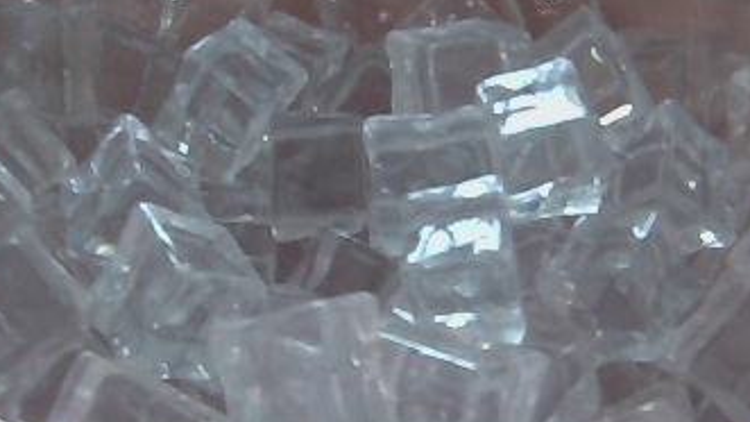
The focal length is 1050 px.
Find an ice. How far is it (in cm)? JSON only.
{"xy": [297, 370], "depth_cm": 16.4}
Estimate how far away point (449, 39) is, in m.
0.22
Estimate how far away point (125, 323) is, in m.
0.18
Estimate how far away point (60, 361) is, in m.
0.17
